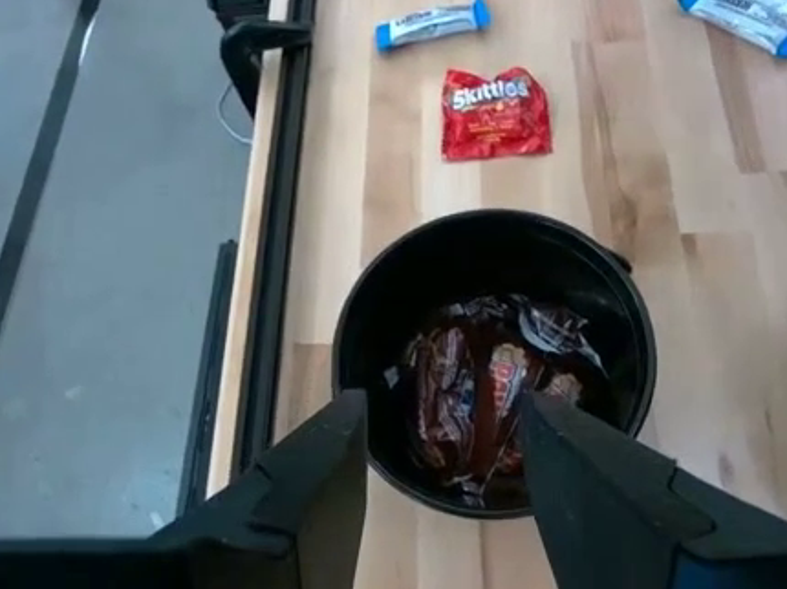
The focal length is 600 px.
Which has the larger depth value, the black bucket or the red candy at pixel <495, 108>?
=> the red candy
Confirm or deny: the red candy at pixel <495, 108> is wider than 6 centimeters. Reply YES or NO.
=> YES
